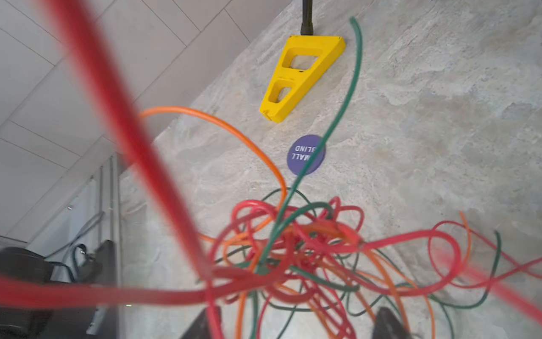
**Please tell me the depth of the spot at (239,190) as seen from the camera. Give it in cm.**
37.2 cm

**Is the spot at (59,219) at less than 27 cm from the camera? True or false?**
false

**Pick the nearer of the spot at (526,277) and the spot at (475,213).**
the spot at (526,277)

**Is the spot at (379,98) in excess of 70 cm from the lens? True or false?**
false

